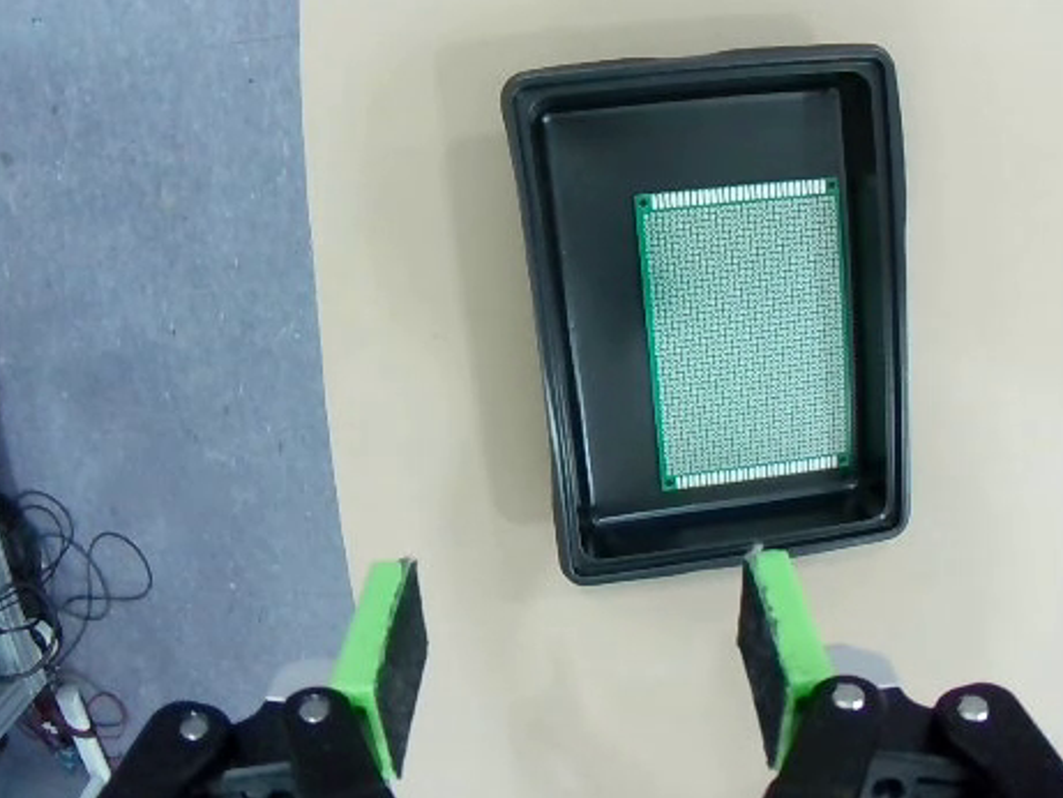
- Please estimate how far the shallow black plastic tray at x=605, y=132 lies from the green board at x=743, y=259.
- The actual distance between the shallow black plastic tray at x=605, y=132 and the green board at x=743, y=259 is close to 7.1cm.
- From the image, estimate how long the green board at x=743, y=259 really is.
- The estimate for the length of the green board at x=743, y=259 is 11.9cm.
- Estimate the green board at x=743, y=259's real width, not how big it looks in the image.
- Side to side, the width of the green board at x=743, y=259 is about 8.0cm.
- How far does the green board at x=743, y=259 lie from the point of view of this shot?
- The range from the camera to the green board at x=743, y=259 is 31.2cm.
